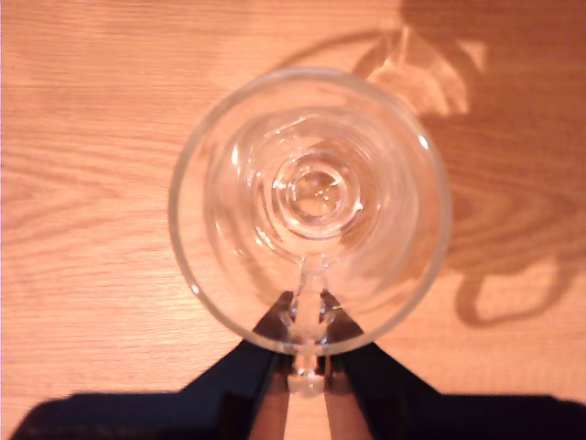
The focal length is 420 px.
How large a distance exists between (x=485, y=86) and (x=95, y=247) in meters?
0.205

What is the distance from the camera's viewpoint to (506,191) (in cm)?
19.5

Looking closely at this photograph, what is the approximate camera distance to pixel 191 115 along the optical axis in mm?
204

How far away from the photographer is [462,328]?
20.3 cm

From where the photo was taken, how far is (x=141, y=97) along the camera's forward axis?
205 mm

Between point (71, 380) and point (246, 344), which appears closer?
point (246, 344)

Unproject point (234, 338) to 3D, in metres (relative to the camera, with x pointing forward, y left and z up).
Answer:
(0.214, 0.033, -0.061)

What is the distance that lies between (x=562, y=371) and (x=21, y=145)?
0.291 meters

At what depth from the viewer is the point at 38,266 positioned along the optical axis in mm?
219

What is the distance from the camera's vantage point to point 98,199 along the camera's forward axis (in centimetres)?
21.2

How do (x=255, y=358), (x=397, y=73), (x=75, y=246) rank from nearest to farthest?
(x=255, y=358) < (x=397, y=73) < (x=75, y=246)

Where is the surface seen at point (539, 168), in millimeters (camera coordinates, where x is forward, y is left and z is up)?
(192, -111, 24)

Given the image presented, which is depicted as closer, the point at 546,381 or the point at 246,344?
the point at 246,344

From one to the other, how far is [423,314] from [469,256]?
0.036m

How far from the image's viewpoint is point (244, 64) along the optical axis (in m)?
0.199

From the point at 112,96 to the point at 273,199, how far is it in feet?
0.308

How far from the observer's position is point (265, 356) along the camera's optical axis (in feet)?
0.304

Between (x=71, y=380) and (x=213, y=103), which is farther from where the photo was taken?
(x=71, y=380)

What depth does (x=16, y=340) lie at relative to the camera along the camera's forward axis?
225 mm

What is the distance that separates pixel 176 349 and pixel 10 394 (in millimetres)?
100

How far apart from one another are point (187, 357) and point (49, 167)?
120 millimetres

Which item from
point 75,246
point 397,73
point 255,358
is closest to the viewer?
point 255,358

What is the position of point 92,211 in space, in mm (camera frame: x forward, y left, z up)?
(213, 105, 4)
